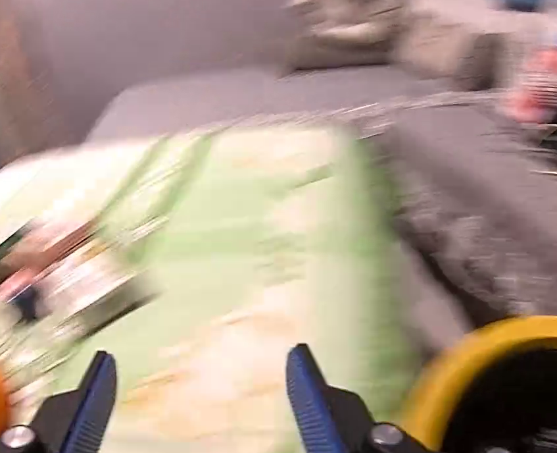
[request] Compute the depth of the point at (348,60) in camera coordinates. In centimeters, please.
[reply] approx. 172 cm
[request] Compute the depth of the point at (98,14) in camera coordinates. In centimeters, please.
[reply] approx. 161 cm
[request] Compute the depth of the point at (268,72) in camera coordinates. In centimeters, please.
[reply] approx. 172 cm
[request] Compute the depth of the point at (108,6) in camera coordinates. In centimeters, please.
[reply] approx. 160 cm
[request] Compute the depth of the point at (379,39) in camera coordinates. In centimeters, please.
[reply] approx. 170 cm
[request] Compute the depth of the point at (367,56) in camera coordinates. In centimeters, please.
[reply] approx. 173 cm
